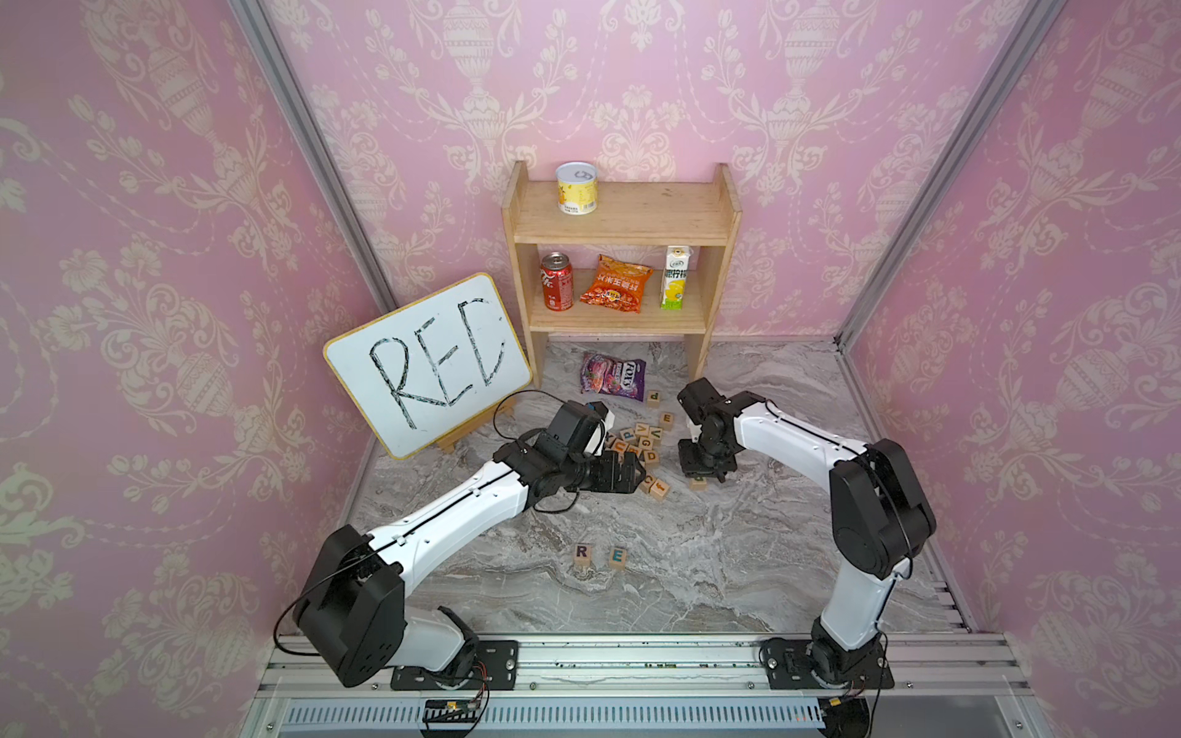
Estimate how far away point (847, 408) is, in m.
1.094
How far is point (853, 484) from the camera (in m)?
0.490
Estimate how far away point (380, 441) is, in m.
0.913
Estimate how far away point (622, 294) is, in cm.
97.7
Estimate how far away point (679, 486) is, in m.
0.962
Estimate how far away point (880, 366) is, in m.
1.135
